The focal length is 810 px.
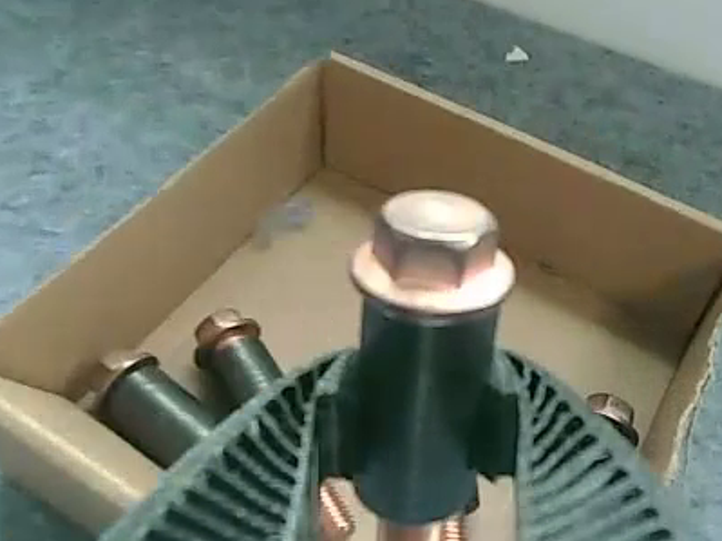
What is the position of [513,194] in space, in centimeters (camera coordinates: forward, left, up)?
(26.0, -4.9, 2.4)

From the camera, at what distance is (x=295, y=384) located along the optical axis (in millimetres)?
117

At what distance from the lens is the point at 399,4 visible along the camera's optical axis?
0.386 m

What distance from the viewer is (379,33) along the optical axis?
1.216 ft

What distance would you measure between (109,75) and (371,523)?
21.8 cm

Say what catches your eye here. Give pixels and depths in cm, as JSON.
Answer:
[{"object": "dark sleeve", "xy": [411, 411], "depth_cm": 11.1}, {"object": "bolt", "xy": [433, 263], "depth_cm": 10.1}]

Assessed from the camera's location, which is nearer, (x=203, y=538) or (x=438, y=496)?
(x=203, y=538)

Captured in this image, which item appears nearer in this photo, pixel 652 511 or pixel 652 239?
pixel 652 511

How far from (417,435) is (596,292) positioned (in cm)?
17.2

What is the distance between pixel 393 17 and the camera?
14.93 inches

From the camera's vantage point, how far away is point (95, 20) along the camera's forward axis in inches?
14.63

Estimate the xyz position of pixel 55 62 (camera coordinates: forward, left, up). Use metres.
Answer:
(0.352, 0.125, 0.086)

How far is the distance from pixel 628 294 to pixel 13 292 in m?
0.197

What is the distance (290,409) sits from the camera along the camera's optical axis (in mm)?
112

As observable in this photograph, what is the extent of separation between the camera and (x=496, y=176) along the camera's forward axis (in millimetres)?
260

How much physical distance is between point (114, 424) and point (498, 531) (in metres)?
0.106

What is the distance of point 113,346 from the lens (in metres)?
0.250

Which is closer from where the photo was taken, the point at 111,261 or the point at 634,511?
the point at 634,511
